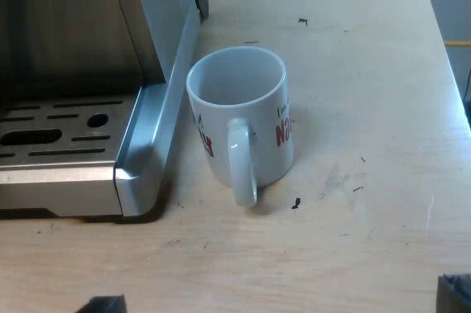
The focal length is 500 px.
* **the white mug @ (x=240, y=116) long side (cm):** 12.3
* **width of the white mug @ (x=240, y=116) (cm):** 7.8
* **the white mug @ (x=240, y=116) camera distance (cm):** 39.0
